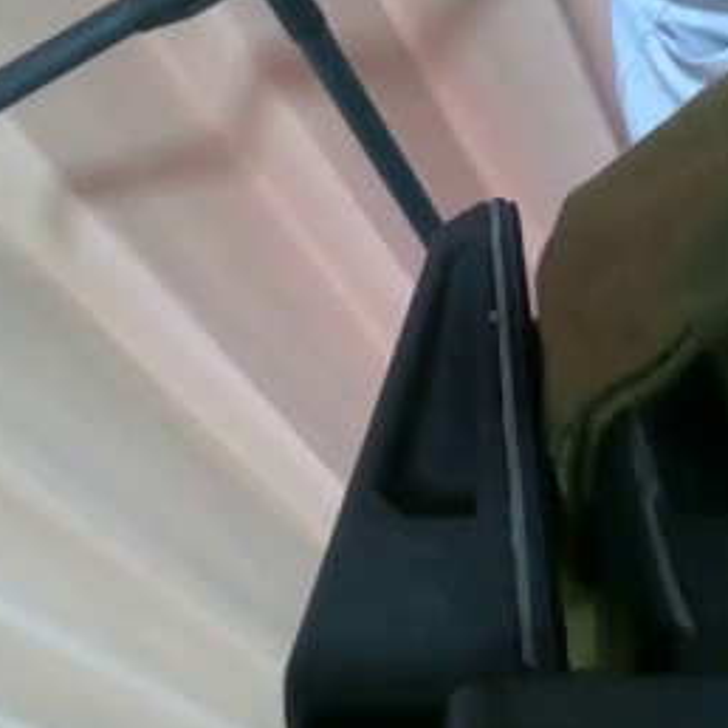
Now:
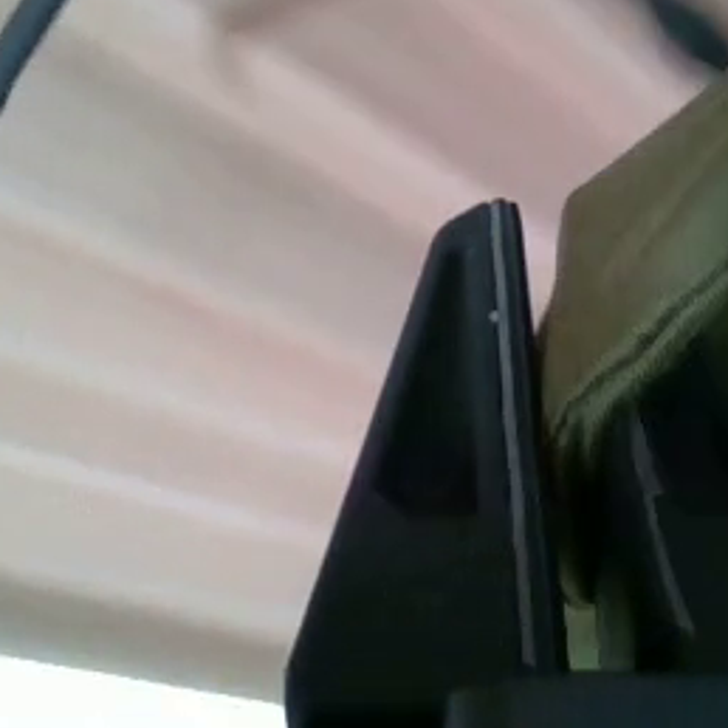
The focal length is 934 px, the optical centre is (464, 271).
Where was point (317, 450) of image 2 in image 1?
[6, 609]
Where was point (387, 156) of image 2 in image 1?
[183, 339]
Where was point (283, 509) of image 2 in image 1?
out of view
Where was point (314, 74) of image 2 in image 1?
[140, 250]
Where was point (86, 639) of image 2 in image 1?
out of view
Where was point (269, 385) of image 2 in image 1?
out of view
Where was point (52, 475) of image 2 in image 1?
out of view
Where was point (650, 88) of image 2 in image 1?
hidden
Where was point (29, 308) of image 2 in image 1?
out of view
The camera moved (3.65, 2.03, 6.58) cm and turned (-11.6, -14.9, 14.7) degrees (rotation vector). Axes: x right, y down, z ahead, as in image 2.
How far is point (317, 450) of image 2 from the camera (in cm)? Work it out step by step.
In image 1: (6, 609)
Lens distortion: small
Corrected for the turn = (6, 609) rotated by (11.6, 14.9, -14.7) degrees = (356, 453)
Parallax in x = 356 - 317 = 39 px
Pixels from centre = 356 - 464 = -108 px
Depth = (focal length * move right - pixels from centre * move ahead) / parallax = (934 * 3.65 - (-108) * 6.58) / 39 = (3409.1 - (-710.64)) / 39 = 4119.74 / 39 = 105.6 cm
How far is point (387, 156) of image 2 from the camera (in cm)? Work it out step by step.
In image 1: (183, 339)
Lens distortion: small
Corrected for the turn = (183, 339) rotated by (11.6, 14.9, -14.7) degrees = (433, 187)
Parallax in x = 433 - 387 = 46 px
Pixels from centre = 433 - 464 = -31 px
Depth = (focal length * move right - pixels from centre * move ahead) / parallax = (934 * 3.65 - (-31) * 6.58) / 46 = (3409.1 - (-203.98)) / 46 = 3613.08 / 46 = 78.5 cm
